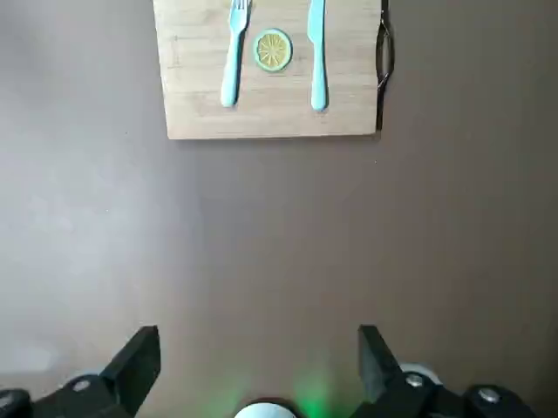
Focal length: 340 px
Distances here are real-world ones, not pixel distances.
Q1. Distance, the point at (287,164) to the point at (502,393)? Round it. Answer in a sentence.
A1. My estimate is 49 cm.

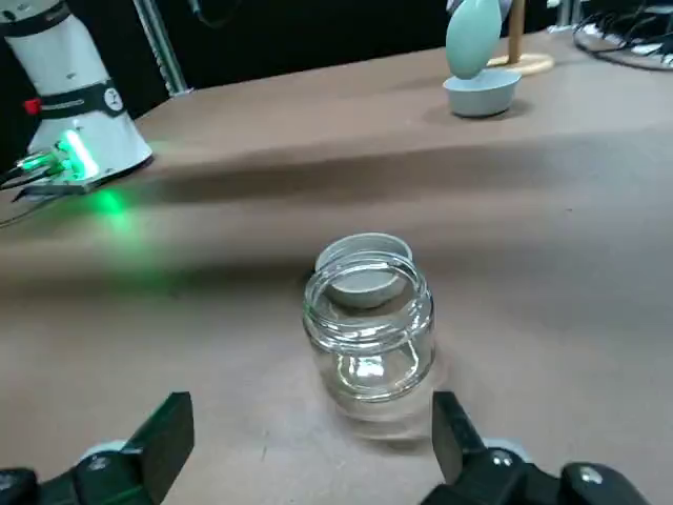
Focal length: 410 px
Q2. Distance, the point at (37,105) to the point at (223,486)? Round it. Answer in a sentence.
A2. My estimate is 71 cm.

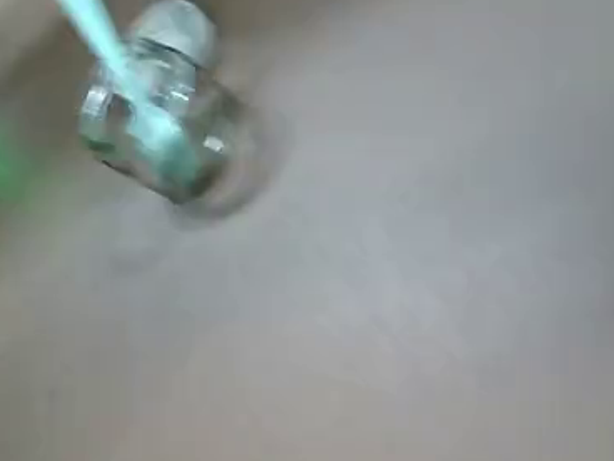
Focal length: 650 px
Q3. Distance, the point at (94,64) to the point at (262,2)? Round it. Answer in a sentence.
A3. My estimate is 20 cm.

